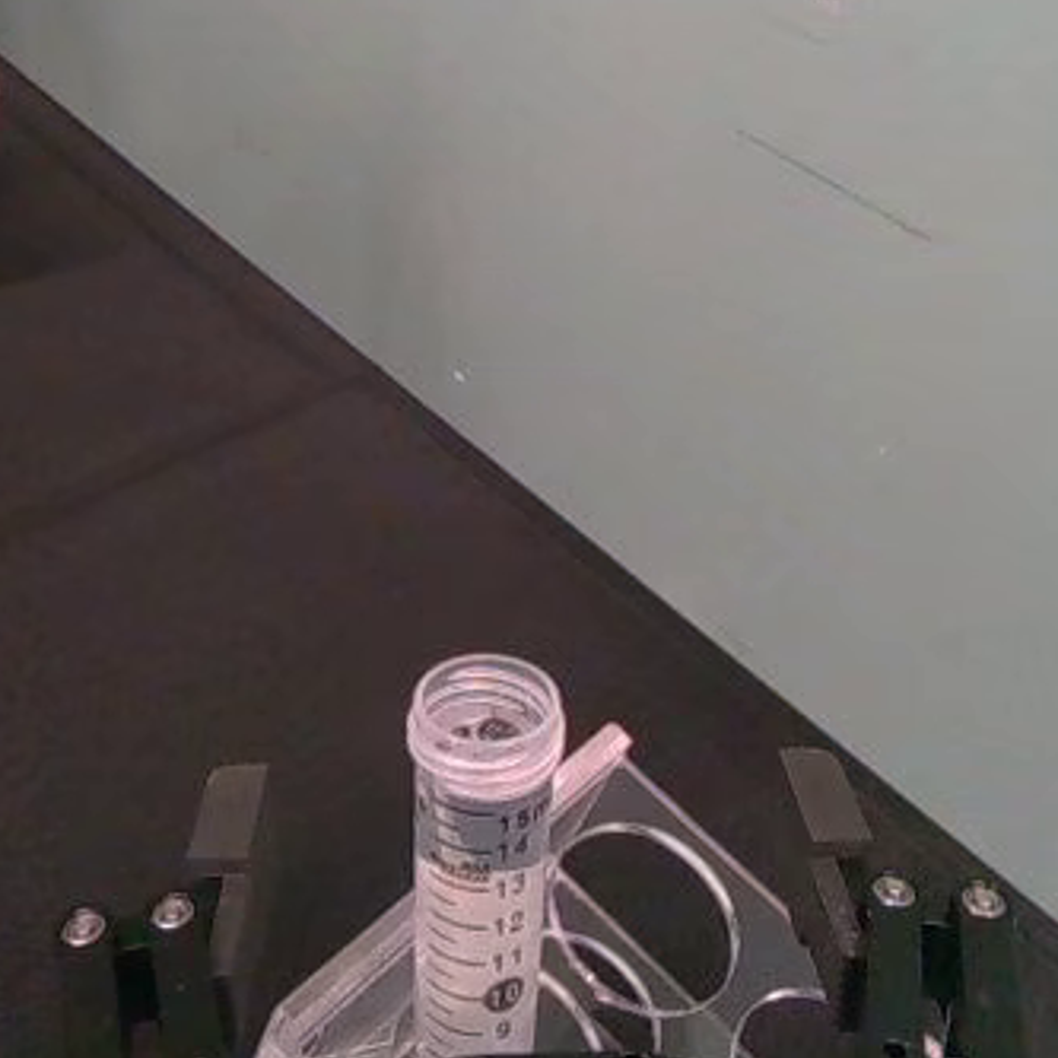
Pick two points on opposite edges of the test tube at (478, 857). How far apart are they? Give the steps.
Actual size ~ 1.7 cm
Endpoints: (414, 857), (551, 857)
Size in pixels = 551 - 414 = 137 px
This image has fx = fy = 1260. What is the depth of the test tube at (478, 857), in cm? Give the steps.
Depth = focal length * actual size / size in pixels = 1260 * 1.7 / 137 = 15.6 cm
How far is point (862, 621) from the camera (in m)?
0.743
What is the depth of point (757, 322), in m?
0.725
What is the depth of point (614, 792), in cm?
20.6
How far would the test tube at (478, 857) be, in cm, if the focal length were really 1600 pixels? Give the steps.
Depth = focal length * actual size / size in pixels = 1600 * 1.7 / 137 = 19.9 cm
